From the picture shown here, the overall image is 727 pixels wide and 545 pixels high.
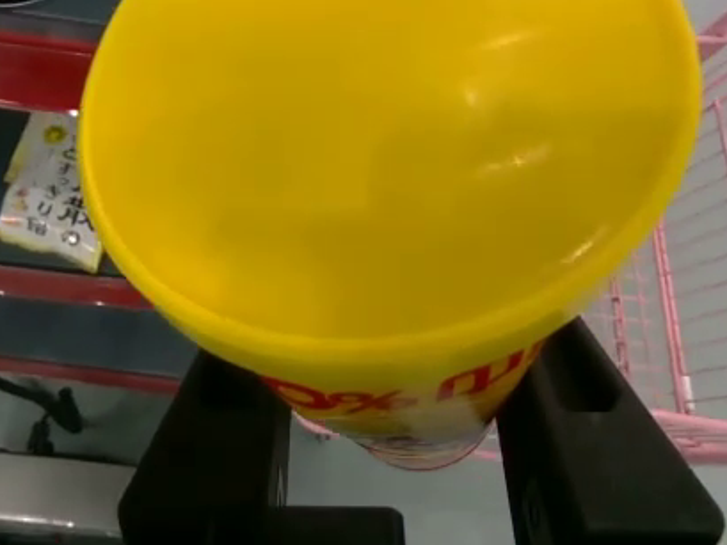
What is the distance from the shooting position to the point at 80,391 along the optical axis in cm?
105.4

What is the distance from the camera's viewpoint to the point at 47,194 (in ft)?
2.069

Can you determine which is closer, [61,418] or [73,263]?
[73,263]

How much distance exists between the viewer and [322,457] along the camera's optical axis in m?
1.092

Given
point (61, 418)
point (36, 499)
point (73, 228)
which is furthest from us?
point (61, 418)

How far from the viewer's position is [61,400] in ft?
3.349

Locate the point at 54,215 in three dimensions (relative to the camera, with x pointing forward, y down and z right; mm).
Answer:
(628, -63, -343)

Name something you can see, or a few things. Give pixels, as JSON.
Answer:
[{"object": "yellow-lidded chip can", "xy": [393, 167]}]

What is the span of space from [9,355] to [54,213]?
1.626 feet

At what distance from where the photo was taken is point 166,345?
3.339ft

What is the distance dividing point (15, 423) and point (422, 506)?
763mm

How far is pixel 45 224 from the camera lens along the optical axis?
62.5 cm

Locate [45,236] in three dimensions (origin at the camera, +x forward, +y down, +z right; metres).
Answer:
(0.624, -0.039, -0.351)

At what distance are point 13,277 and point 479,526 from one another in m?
0.882

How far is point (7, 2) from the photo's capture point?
0.793 ft

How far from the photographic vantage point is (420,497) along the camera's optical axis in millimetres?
1090

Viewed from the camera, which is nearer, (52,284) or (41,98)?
(41,98)

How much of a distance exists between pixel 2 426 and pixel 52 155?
2.147 feet
